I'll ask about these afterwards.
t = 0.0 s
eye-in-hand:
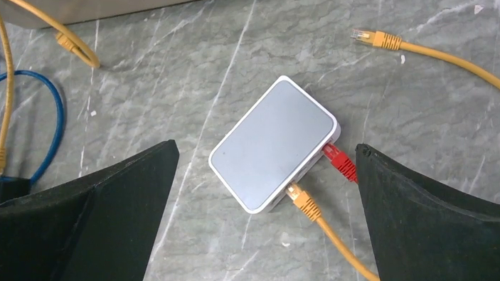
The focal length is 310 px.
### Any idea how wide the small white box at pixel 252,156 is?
2.8 inches

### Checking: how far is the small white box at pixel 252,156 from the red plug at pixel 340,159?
2.8 inches

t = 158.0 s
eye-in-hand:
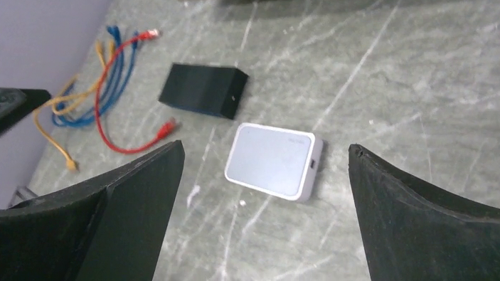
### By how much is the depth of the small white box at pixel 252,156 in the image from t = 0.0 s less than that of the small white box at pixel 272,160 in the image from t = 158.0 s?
2.8 inches

